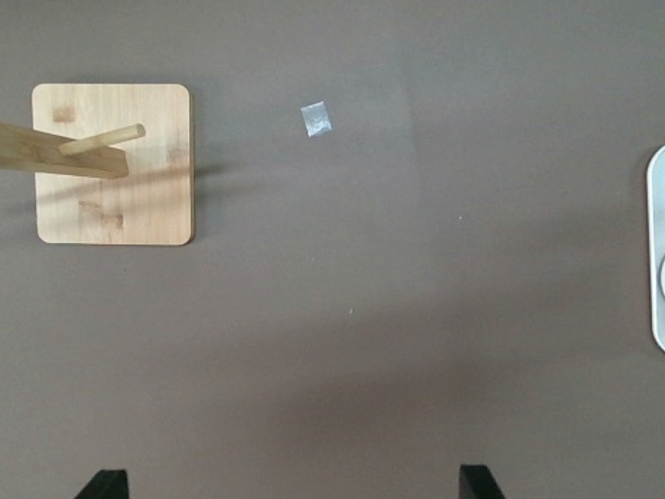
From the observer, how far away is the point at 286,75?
1.835ft

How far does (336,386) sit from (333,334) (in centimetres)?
5.5

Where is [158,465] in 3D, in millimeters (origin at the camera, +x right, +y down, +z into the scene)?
(-188, 232, 594)

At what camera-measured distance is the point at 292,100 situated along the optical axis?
22.08 inches

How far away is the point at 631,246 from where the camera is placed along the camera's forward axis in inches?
22.00

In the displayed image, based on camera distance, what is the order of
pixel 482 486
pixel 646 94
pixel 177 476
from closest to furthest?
pixel 482 486 → pixel 646 94 → pixel 177 476

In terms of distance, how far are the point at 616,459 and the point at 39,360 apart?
0.618 meters

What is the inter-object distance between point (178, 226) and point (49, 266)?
0.481ft

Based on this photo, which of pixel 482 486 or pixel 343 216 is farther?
pixel 343 216

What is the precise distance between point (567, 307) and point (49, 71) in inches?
22.66

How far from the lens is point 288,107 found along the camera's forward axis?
1.842 feet

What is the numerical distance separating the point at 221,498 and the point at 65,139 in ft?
1.300

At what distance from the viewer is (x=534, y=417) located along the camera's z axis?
22.62 inches

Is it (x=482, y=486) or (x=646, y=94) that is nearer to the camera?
(x=482, y=486)

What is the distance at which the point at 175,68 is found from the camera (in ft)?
1.846

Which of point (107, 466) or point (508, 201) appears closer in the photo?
point (508, 201)

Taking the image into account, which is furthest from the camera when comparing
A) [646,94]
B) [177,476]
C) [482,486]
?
[177,476]

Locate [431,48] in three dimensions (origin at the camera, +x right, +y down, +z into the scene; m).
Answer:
(0.097, -0.196, 0.552)

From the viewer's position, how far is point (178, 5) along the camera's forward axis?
1.832ft

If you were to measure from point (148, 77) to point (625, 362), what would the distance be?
564mm

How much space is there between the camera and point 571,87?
549mm

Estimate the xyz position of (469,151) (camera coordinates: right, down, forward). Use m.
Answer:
(0.135, -0.097, 0.558)

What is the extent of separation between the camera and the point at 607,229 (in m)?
0.558
